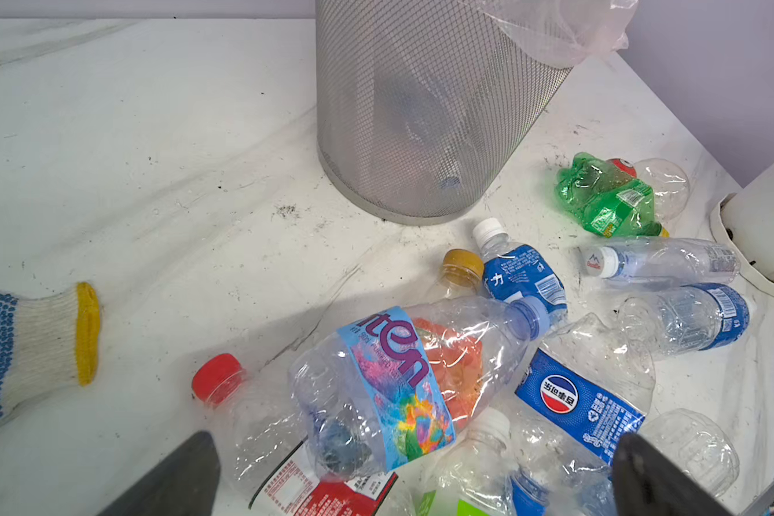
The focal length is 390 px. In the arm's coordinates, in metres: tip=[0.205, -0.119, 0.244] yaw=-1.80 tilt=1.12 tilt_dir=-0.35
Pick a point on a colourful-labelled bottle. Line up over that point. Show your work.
Colourful-labelled bottle: at (396, 379)
Spot straight below the gripper: (341, 509)
Gap right in the picture ~ 0.024 m
Gap up in the picture ~ 0.063 m
Picture right, in the arm's axes = (cos(yaw), sin(yaw)) = (cos(-1.80), sin(-1.80)) = (-0.227, -0.974)
Picture up, in the arm's axes = (-sin(yaw), cos(yaw)) = (0.974, -0.227)
Move = gap right * picture right + gap up * picture up = 0.024 * (-0.227, -0.974) + 0.063 * (0.974, -0.227) = (0.056, -0.038) m
Goal = tip + move = (0.205, -0.119) + (0.056, -0.038) = (0.261, -0.157) m
Distance to move = sqrt(0.056**2 + (-0.038)**2) = 0.068 m
Lined up before moving (within 0.02 m)? 0.068 >= 0.02, so no
